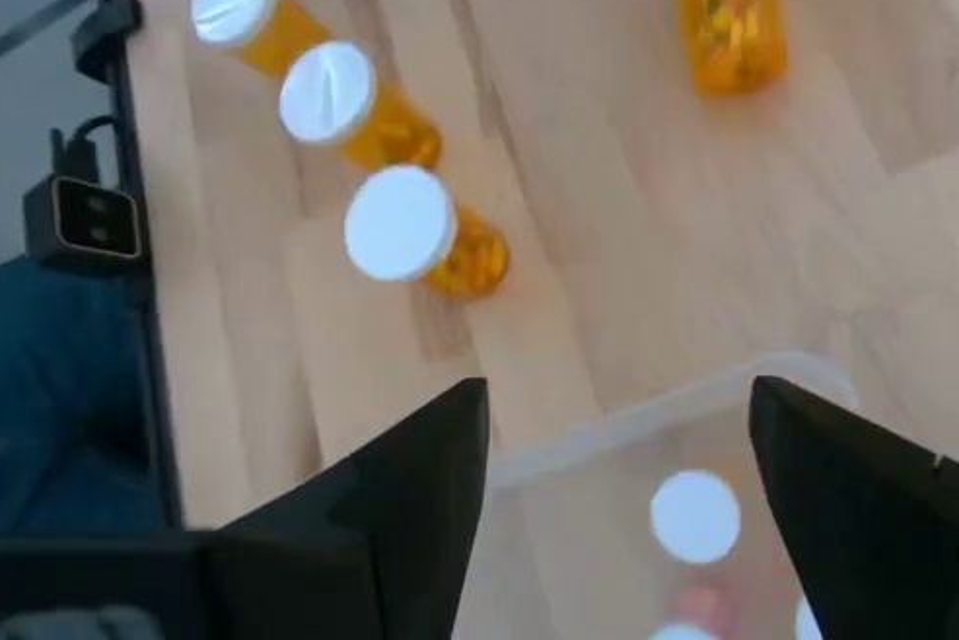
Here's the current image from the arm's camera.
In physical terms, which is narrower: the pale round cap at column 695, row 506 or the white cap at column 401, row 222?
the pale round cap

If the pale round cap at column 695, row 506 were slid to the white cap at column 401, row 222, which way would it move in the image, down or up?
up

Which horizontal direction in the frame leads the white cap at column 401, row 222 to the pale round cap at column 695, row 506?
right

